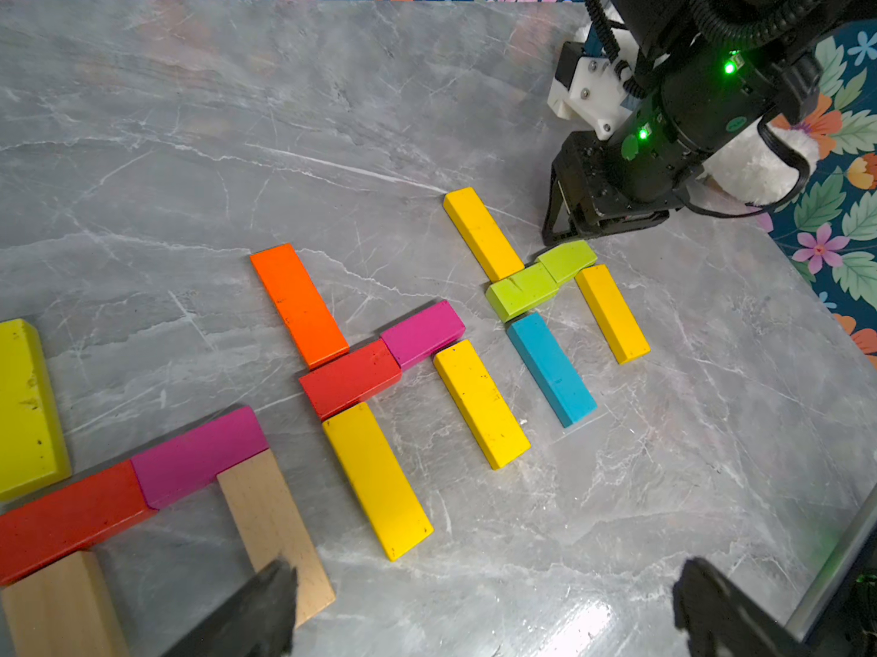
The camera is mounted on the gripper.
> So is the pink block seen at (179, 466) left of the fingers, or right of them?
left
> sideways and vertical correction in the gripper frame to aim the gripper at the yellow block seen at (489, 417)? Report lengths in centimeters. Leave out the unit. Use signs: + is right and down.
[-0.5, 7.9]
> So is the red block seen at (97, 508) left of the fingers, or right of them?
left
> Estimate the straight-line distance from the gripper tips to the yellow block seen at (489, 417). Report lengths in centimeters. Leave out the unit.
19.1
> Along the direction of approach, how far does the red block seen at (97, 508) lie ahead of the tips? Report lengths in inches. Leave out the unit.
3.3
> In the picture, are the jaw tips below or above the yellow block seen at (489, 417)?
below
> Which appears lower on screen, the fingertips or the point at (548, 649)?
the point at (548, 649)
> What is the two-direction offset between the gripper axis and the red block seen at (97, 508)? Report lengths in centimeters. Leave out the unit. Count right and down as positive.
[-20.2, 6.7]
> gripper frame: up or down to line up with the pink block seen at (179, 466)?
down
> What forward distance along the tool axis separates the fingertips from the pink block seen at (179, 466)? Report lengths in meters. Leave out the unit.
0.106
